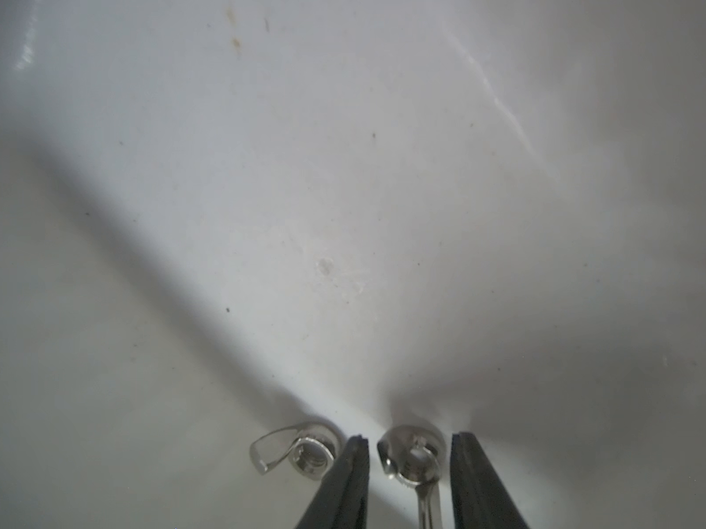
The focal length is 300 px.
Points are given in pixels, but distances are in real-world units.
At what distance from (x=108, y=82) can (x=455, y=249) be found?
0.369 ft

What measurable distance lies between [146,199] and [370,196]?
2.94 inches

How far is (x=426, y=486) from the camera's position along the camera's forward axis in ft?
0.287

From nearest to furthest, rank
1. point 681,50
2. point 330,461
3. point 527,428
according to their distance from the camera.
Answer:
point 681,50 → point 527,428 → point 330,461

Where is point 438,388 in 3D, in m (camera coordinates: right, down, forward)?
(0.027, 0.036, 0.089)

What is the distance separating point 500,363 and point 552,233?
0.037 m

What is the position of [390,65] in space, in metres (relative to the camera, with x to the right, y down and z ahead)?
(0.010, -0.046, 0.073)

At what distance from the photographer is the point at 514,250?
2.94 inches

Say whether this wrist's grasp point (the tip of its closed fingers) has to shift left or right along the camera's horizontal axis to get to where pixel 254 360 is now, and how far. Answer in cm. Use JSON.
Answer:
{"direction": "left", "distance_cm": 4.8}

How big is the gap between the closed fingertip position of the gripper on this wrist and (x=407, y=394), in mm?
15

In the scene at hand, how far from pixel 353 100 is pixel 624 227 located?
7.3cm

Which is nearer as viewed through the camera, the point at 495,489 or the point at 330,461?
the point at 495,489

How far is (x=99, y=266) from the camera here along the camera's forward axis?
4.40 inches

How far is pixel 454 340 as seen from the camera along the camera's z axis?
8.5 cm

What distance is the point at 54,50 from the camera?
100 millimetres

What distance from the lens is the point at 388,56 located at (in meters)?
0.073

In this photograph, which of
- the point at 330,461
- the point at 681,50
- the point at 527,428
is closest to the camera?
the point at 681,50

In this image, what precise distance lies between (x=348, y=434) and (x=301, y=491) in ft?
0.098

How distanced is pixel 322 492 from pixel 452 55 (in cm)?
9.9

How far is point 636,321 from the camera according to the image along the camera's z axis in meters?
0.069

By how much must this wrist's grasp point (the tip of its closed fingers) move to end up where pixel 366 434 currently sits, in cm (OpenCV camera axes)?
(-0.9, 0.2, 0.9)

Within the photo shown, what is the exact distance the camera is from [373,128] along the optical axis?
78 millimetres

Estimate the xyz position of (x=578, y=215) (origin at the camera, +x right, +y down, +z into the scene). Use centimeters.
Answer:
(5.6, -1.1, 6.9)

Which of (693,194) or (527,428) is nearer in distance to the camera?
(693,194)

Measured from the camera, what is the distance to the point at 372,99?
0.076 metres

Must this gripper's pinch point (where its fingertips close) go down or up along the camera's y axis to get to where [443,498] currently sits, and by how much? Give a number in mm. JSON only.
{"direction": "down", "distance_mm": 20}
